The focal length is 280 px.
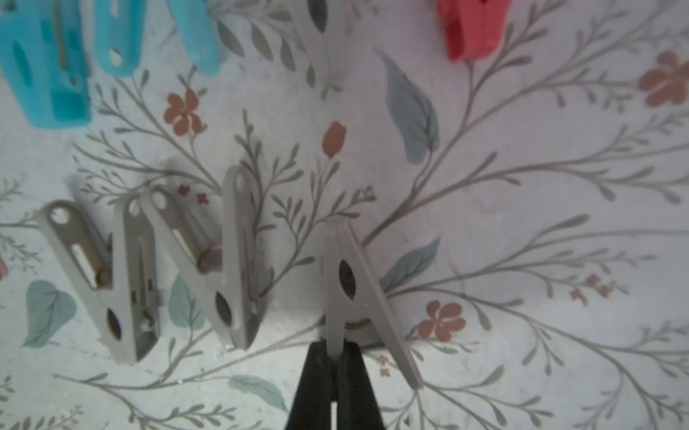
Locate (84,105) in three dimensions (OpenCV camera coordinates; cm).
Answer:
(-8.2, -3.2, 8.3)

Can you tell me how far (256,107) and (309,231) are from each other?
0.134 feet

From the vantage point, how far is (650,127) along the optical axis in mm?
81

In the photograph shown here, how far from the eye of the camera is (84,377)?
0.373 feet

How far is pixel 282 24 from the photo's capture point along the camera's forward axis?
7.7 centimetres

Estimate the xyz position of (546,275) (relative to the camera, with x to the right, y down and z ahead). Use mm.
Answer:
(66, 18, 94)

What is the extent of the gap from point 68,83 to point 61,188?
0.119 feet

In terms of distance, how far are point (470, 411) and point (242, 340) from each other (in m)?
0.09

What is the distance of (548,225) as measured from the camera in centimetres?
9.0

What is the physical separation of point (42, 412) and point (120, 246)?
102mm

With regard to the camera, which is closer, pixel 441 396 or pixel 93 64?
pixel 93 64

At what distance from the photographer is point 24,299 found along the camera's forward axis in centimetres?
10.5

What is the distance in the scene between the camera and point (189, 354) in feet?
0.36

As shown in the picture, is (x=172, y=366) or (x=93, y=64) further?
(x=172, y=366)

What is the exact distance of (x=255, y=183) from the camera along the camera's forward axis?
0.296 ft

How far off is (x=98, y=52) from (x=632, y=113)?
0.491 feet

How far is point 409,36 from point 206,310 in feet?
0.33

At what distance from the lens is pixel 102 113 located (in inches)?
3.37

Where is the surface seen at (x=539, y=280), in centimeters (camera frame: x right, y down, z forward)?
(6.4, 2.0, 9.5)

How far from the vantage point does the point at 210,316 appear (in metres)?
0.09

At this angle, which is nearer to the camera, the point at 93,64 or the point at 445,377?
the point at 93,64
